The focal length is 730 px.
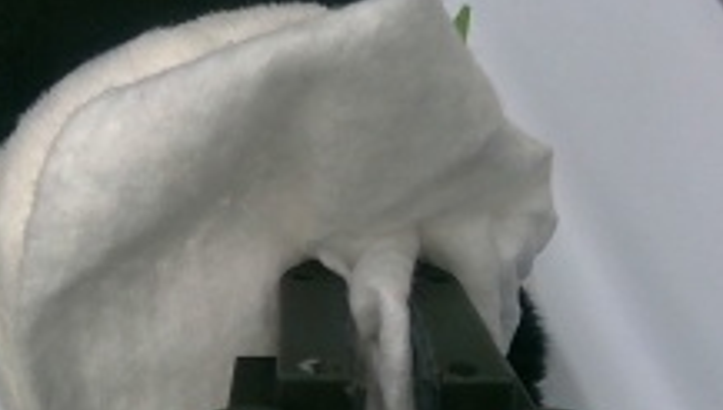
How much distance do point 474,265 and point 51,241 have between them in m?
0.06

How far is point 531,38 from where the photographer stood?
0.941 ft

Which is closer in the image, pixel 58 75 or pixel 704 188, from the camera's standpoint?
pixel 58 75

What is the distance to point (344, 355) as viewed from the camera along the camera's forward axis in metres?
0.08

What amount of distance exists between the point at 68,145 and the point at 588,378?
181 millimetres

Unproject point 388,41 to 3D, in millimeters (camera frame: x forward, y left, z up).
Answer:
(91, -3, 20)

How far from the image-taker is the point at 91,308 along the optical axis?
3.53 inches

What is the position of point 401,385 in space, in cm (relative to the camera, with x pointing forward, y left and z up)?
(8.6, -0.5, -2.2)

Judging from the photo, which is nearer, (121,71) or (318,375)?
(318,375)

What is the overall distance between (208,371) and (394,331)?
27mm

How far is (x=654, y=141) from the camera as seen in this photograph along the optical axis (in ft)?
0.86

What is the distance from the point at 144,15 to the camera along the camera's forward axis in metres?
0.12

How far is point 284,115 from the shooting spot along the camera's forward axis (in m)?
0.09

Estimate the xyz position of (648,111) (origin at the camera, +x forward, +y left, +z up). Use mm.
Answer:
(268, -100, 32)

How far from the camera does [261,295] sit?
99mm

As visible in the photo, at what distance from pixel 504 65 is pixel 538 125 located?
2.9cm

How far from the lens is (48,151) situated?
8.7 cm

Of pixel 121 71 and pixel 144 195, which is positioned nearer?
pixel 144 195

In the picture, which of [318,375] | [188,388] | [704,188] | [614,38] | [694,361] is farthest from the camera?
[614,38]

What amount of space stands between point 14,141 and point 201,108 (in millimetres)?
39

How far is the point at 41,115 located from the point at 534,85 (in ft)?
0.67

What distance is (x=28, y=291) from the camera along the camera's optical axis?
0.09m

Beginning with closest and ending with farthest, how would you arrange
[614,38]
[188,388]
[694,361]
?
[188,388], [694,361], [614,38]
